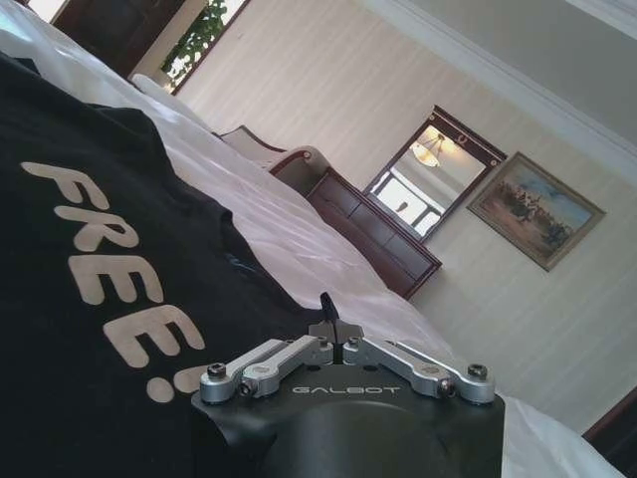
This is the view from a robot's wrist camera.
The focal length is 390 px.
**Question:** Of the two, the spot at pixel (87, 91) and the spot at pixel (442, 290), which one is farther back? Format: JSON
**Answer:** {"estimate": "spot at pixel (442, 290)"}

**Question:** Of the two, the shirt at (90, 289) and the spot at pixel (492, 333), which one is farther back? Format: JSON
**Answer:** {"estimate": "spot at pixel (492, 333)"}

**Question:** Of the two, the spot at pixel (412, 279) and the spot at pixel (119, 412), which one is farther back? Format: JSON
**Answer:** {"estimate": "spot at pixel (412, 279)"}

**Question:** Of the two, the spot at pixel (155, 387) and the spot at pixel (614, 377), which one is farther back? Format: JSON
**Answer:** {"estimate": "spot at pixel (614, 377)"}

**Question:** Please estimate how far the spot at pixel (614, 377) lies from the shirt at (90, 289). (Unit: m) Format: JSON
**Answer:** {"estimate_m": 3.65}

